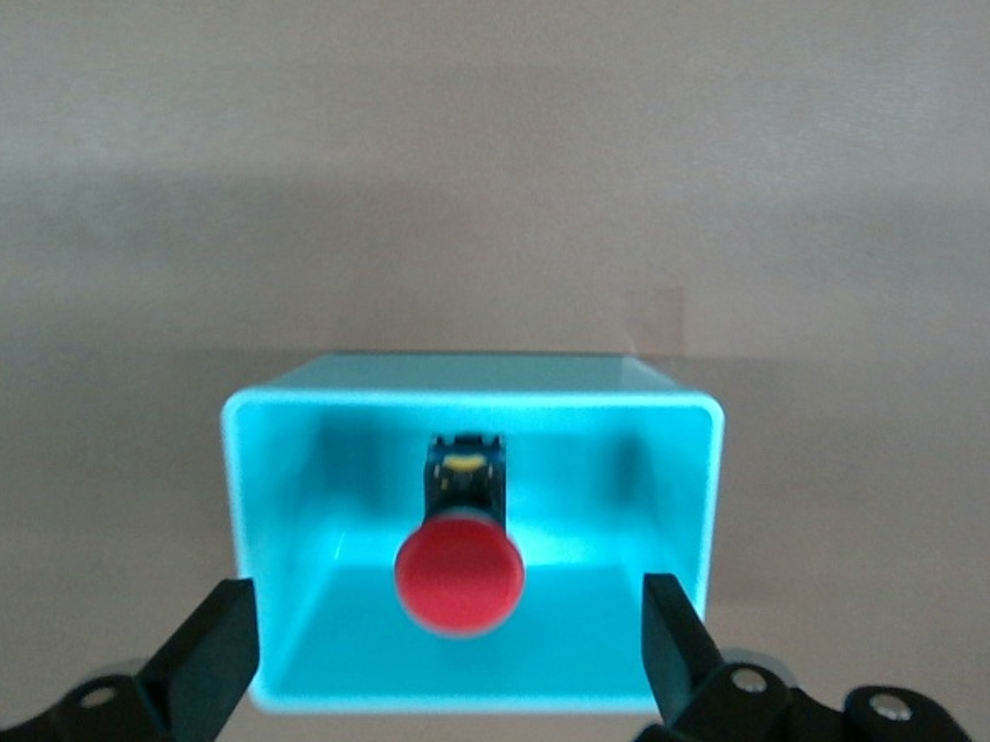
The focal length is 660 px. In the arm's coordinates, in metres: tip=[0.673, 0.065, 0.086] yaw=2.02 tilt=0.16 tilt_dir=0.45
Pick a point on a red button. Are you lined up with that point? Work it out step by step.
Red button: pixel (457, 565)
Spot straight below the gripper: (457, 553)
Gap right in the image ~ 0.000 m
Gap up in the image ~ -0.004 m
Image right, in the arm's axes = (cos(yaw), sin(yaw)) = (cos(2.02), sin(2.02)) = (-0.434, 0.901)
Image up, in the arm's axes = (-sin(yaw), cos(yaw)) = (-0.901, -0.434)
Move = gap right * image right + gap up * image up = 0.000 * (-0.434, 0.901) + (-0.004) * (-0.901, -0.434) = (0.004, 0.002) m
Goal = tip + move = (0.673, 0.065) + (0.004, 0.002) = (0.677, 0.067) m
Distance to move = sqrt(0.004**2 + 0.002**2) = 0.004 m
Lined up (within 0.02 m)? 0.004 < 0.02, so yes
